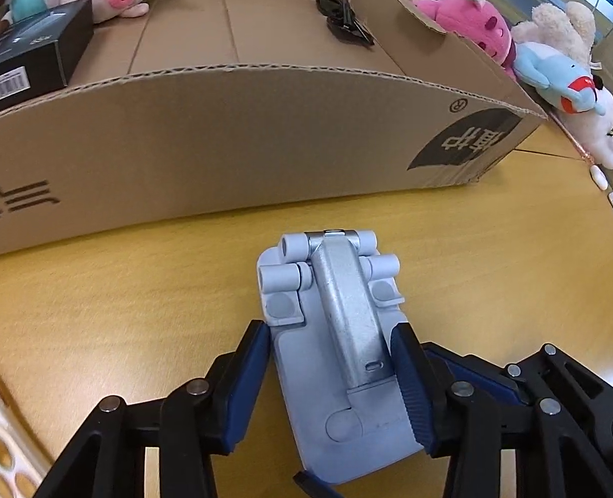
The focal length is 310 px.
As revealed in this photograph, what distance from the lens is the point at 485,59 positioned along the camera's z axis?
0.184 meters

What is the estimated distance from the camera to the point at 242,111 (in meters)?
0.092

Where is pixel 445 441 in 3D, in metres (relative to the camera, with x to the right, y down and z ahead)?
(0.034, 0.049, 0.061)

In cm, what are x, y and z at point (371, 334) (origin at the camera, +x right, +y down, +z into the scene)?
(2.5, 3.4, 11.7)

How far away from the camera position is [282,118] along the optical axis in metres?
0.101

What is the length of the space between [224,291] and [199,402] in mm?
68

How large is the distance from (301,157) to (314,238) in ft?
0.116

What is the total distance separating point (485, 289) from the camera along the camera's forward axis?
0.581 feet

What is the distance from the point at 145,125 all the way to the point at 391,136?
10.0cm

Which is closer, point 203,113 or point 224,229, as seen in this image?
point 203,113

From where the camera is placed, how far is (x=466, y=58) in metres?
0.200

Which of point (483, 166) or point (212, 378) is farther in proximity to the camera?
point (483, 166)

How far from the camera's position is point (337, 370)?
11.6 centimetres

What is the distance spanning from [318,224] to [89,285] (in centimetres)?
12.2

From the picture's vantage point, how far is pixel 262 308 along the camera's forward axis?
0.138 m

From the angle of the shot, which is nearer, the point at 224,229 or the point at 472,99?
the point at 472,99

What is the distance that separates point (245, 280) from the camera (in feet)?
0.464
